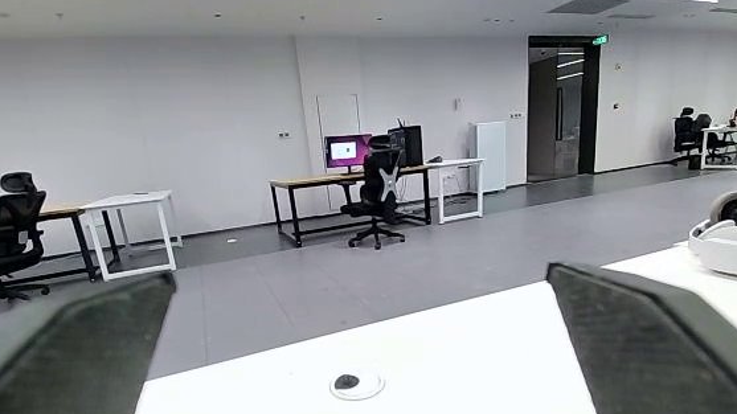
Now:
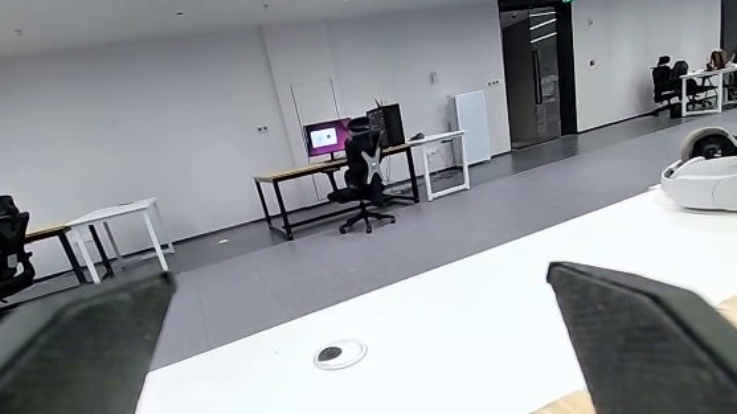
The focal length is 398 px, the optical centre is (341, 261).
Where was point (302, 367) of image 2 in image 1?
[316, 393]
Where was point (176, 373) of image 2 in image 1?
[188, 383]
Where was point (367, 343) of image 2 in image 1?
[385, 375]
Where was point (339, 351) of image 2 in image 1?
[356, 380]
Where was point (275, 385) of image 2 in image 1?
[290, 410]
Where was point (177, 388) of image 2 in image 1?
[189, 399]
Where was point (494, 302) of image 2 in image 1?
[516, 347]
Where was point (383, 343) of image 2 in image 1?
[401, 377]
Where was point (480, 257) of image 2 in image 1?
[502, 296]
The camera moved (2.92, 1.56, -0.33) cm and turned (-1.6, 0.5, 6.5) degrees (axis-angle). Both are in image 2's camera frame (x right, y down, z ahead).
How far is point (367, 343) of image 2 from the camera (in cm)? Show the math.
Same point in image 1: (385, 375)
Lens distortion: small
With the camera's turn undone = (385, 375) rotated by (1.6, -0.5, -6.5) degrees = (393, 358)
Parallax in x = 393 - 367 = 26 px
Pixels from centre = 393 - 341 = 52 px
Depth = (focal length × move right - pixels from centre × move ahead) / parallax = (398 × 2.92 - 52 × (-0.33)) / 26 = (1162.16 - (-17.16)) / 26 = 1179.32 / 26 = 45.4 cm
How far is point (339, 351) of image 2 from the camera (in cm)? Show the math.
Same point in image 1: (356, 380)
Lens distortion: small
With the camera's turn undone = (356, 380) rotated by (1.6, -0.5, -6.5) degrees = (365, 366)
Parallax in x = 365 - 339 = 26 px
Pixels from centre = 365 - 341 = 24 px
Depth = (focal length × move right - pixels from centre × move ahead) / parallax = (398 × 2.92 - 24 × (-0.33)) / 26 = (1162.16 - (-7.92)) / 26 = 1170.08 / 26 = 45.0 cm
